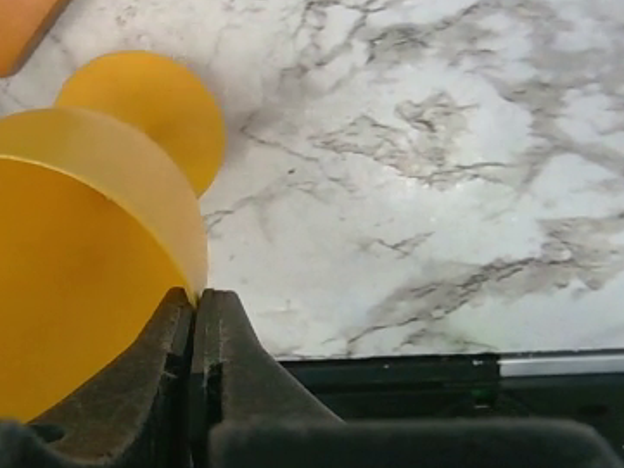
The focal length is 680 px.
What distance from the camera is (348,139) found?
12.52 inches

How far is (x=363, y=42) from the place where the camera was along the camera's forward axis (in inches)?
11.97

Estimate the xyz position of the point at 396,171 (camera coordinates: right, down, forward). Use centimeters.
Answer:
(3.9, -2.9, 32.4)

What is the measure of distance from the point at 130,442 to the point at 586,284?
0.318 m

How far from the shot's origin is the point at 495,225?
0.335m

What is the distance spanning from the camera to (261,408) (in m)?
0.082

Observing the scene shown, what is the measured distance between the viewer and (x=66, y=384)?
17.5 centimetres

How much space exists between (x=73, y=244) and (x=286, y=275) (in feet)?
0.493

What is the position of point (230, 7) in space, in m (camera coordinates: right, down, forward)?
(-0.036, -0.100, 0.296)

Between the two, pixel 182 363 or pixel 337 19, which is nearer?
pixel 182 363

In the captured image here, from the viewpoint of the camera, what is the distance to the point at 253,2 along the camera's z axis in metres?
0.296

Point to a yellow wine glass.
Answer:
(4, 285)

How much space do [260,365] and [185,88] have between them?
19.8 centimetres

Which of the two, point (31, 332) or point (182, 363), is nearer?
point (182, 363)

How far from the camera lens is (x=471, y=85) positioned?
0.313m

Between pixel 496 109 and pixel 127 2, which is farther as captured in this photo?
pixel 496 109

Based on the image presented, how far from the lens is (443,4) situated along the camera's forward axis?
0.301 meters

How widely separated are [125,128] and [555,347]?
0.879ft
